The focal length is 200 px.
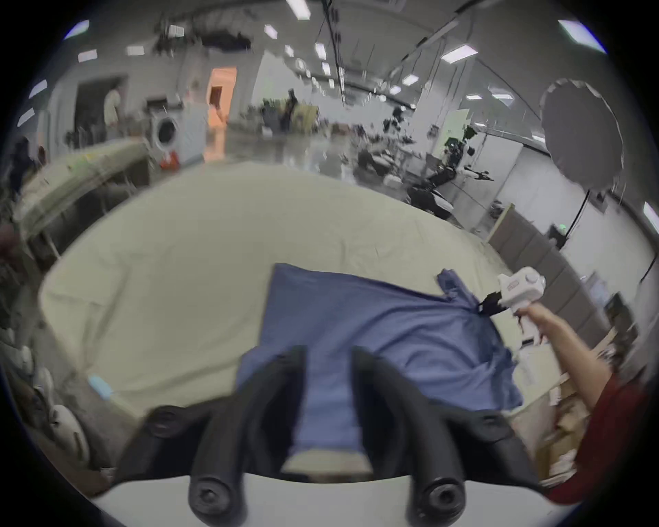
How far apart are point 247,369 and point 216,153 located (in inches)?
108.79

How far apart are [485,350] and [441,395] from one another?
0.732 ft

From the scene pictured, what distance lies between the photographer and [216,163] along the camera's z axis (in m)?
0.661

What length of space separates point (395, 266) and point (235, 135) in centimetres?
409.1

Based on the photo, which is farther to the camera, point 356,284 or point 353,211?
point 353,211

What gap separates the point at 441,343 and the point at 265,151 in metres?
3.074

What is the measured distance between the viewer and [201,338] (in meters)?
0.218

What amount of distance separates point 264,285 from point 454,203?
374.8cm

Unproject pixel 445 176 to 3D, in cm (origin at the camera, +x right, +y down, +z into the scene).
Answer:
(167.7, -126.9, 231.6)

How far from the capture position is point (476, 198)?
240.7 cm

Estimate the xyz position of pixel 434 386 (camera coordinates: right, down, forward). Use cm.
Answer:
(18.7, 21.7, 27.0)

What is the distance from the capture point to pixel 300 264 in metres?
0.390

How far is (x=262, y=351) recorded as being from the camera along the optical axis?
0.242 m

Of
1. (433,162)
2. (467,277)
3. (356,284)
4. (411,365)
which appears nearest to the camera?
(411,365)

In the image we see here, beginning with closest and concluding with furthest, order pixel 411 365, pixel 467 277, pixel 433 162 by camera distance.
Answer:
pixel 411 365, pixel 467 277, pixel 433 162

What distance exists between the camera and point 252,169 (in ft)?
2.272

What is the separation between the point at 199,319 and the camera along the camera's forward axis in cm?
23.7

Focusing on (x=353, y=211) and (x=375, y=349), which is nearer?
(x=375, y=349)

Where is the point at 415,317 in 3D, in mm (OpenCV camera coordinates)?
(177, 109, 367)

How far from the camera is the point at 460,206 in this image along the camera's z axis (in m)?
2.807

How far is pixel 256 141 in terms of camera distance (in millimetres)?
2895

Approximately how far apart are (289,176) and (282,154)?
2285 mm

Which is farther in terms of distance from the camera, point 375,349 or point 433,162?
point 433,162
